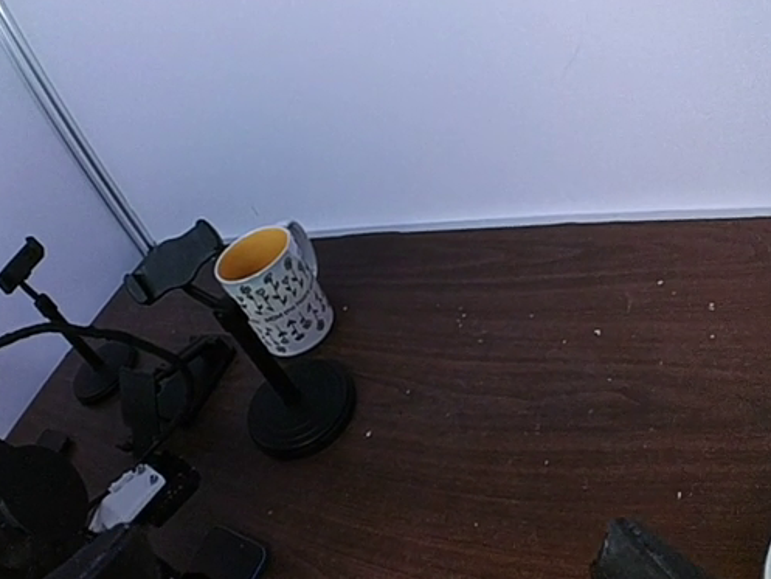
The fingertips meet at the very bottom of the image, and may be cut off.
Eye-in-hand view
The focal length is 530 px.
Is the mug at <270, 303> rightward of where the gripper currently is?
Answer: No.
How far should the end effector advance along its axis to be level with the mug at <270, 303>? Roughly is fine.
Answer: 40 cm more.
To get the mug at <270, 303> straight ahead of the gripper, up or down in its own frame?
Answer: Shift down.
